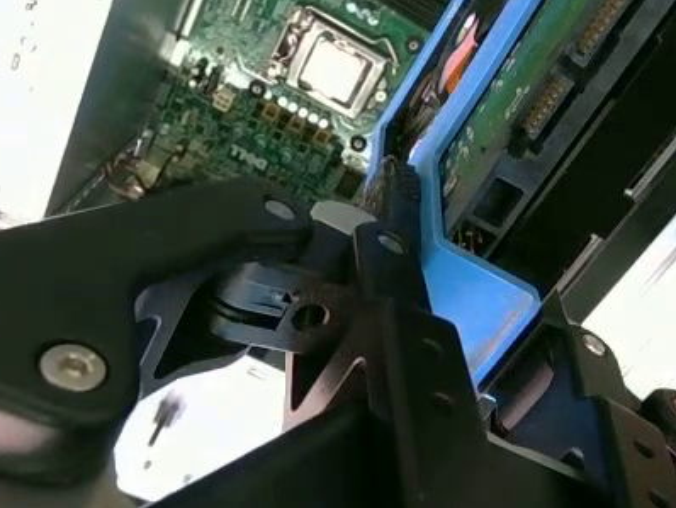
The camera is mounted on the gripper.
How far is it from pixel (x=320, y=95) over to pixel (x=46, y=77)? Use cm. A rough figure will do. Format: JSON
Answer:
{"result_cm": 17}
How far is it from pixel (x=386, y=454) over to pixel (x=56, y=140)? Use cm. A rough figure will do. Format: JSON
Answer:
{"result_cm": 30}
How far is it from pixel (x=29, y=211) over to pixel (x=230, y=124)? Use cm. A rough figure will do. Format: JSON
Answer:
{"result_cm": 15}
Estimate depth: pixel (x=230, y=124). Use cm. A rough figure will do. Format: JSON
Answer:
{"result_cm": 46}
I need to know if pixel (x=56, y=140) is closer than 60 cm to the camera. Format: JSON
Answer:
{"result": true}
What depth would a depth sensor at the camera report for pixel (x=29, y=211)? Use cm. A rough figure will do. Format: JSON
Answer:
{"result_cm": 35}
